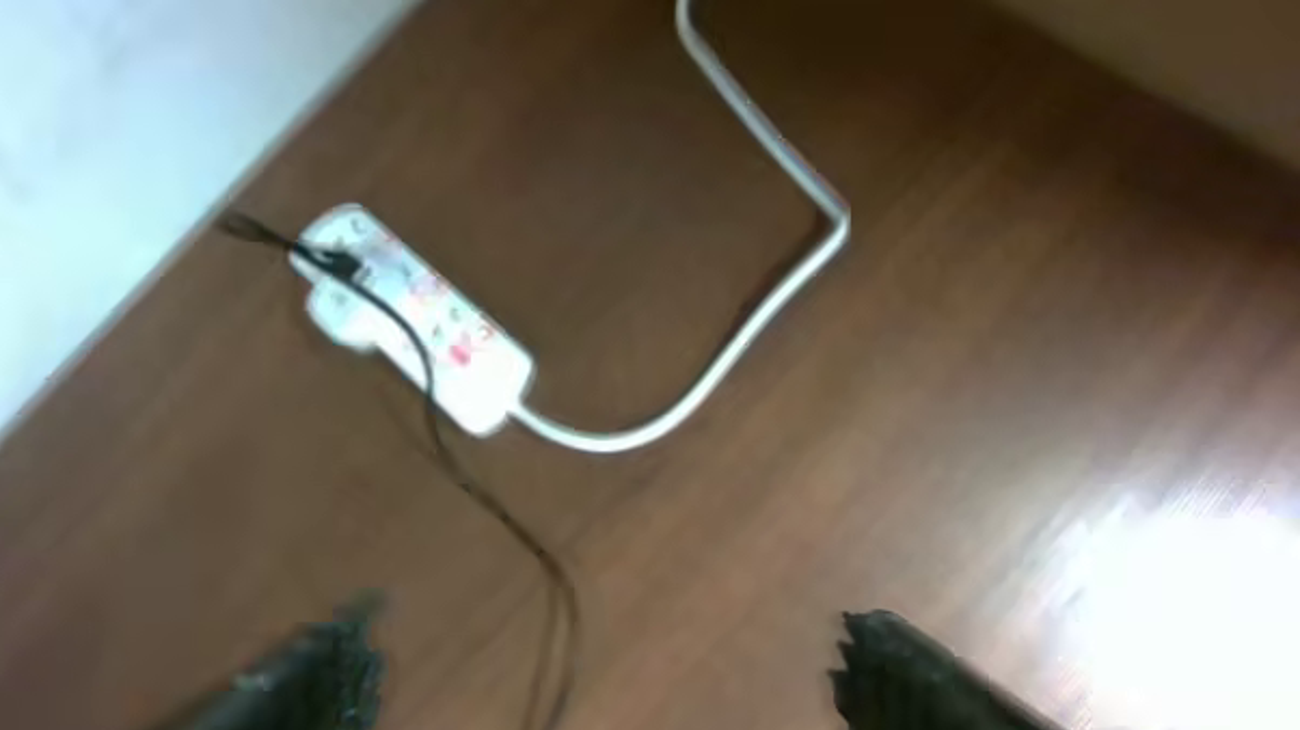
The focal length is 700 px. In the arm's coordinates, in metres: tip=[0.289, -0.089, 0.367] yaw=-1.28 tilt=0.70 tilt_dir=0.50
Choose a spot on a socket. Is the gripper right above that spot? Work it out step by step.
Socket: pixel (420, 314)
Where the gripper would land: (700, 584)
Error right in the picture ≈ -0.191 m
Error up in the picture ≈ 0.182 m
Picture right, in the arm's axes = (cos(yaw), sin(yaw)) = (cos(-1.28), sin(-1.28)) = (0.287, -0.958)
Picture up, in the arm's axes = (-sin(yaw), cos(yaw)) = (0.958, 0.287)
Move = error right × picture right + error up × picture up = -0.191 × (0.287, -0.958) + 0.182 × (0.958, 0.287) = (0.120, 0.235) m
New position = tip + move = (0.289, -0.089) + (0.120, 0.235) = (0.409, 0.146) m
Length of the move = √(0.120² + 0.235²) = 0.264 m
Lined up (within 0.02 m)? 0.264 ≥ 0.02, so no
